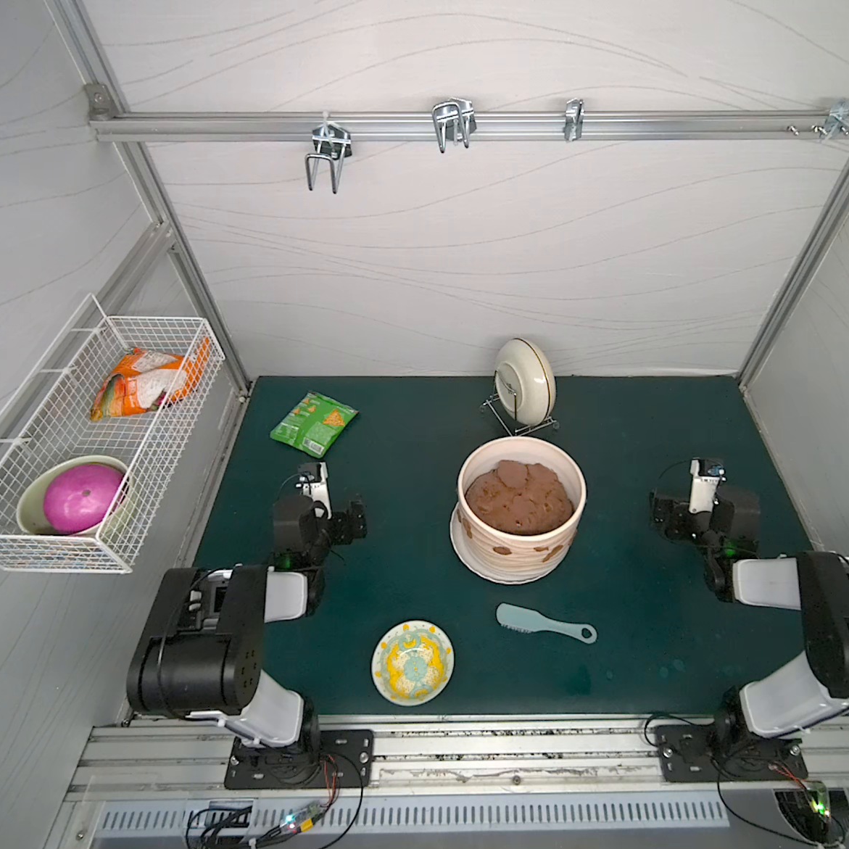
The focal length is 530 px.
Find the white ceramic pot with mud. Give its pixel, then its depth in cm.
(519, 510), 89.0 cm
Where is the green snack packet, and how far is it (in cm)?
(315, 424), 111.5 cm
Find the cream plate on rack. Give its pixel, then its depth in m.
(525, 386), 1.012 m
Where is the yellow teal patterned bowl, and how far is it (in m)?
(412, 659), 0.831 m
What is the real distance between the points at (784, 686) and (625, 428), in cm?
63.6
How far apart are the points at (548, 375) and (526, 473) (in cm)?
19.9
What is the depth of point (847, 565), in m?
0.539
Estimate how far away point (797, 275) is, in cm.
103.7
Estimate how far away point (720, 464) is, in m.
0.842
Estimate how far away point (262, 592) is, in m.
0.515
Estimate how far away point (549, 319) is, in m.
1.192
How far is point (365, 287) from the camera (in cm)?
109.3
